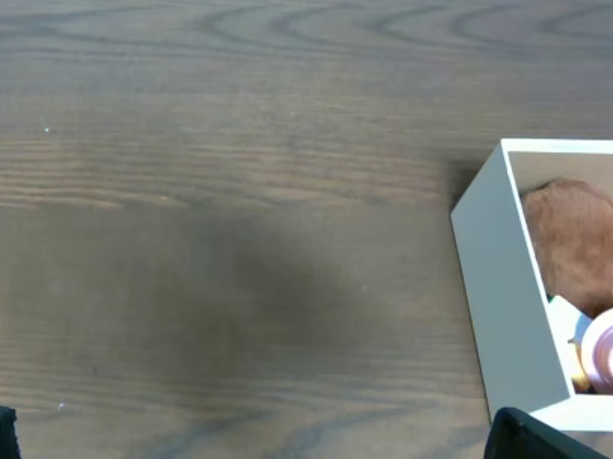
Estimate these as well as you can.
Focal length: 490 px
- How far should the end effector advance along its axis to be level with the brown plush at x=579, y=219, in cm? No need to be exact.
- 25 cm more.
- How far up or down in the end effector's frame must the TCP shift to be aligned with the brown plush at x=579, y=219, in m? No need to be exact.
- The up/down move of the end effector in its own frame that lines it up with the brown plush at x=579, y=219 is 0.05 m down.
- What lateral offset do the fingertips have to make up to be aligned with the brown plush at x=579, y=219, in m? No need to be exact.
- 0.23 m right to line up with the brown plush at x=579, y=219.
